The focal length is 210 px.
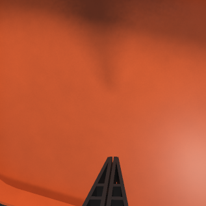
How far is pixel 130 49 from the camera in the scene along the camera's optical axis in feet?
0.485

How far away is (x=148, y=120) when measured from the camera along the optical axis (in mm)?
159

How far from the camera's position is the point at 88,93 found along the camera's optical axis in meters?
0.166

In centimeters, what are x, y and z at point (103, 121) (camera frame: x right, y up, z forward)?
(0.1, -1.5, 17.0)

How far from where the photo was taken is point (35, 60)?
0.559 feet

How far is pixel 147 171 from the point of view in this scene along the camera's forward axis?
17.3 cm

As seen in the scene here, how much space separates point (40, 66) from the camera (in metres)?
0.171

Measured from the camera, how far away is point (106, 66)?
0.156 m

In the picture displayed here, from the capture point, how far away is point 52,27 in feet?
0.521

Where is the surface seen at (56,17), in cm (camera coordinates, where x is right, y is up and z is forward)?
(-3.3, 6.1, 15.6)

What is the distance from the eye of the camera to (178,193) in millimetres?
171
